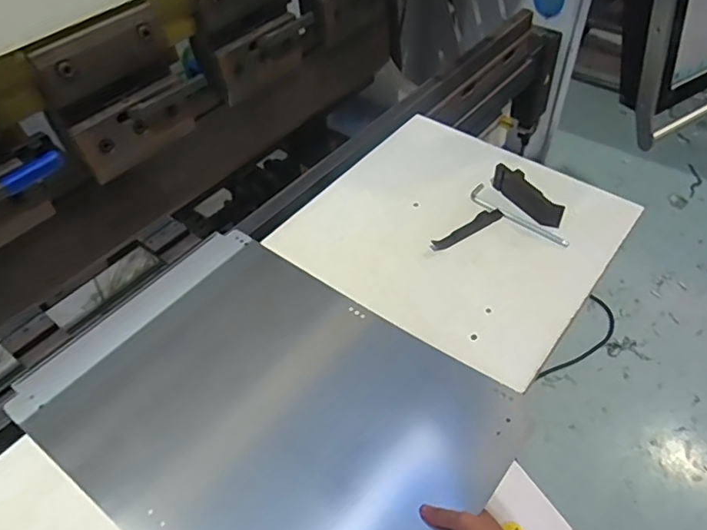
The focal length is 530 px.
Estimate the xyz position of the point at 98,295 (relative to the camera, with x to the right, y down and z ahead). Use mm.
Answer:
(-913, 117, 2019)

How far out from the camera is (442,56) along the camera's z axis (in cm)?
203.9

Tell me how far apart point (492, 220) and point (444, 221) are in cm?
8.2

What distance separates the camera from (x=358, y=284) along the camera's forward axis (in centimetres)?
84.3

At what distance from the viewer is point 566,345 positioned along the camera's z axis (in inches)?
68.75

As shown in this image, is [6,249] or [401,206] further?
[401,206]

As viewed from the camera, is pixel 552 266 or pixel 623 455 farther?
pixel 623 455

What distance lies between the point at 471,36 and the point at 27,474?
1.812 m

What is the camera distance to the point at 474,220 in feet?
2.979

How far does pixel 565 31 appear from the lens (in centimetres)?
162.5

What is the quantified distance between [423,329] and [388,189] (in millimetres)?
362

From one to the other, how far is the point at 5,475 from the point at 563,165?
2397mm

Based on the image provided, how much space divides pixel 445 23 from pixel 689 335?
1400 millimetres

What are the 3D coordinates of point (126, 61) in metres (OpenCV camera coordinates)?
(-0.256, -0.230, 0.653)

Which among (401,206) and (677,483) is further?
(677,483)

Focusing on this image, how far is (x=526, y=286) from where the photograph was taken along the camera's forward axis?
0.820 meters

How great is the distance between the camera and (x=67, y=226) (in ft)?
2.307

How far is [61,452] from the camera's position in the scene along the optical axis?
0.747m

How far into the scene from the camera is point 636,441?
1533 mm

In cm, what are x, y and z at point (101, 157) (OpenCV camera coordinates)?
(-29.7, -12.5, 67.6)

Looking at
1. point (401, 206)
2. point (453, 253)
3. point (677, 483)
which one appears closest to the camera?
point (453, 253)

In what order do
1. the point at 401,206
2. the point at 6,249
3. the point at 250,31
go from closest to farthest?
1. the point at 6,249
2. the point at 250,31
3. the point at 401,206

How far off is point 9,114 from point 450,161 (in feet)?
2.363
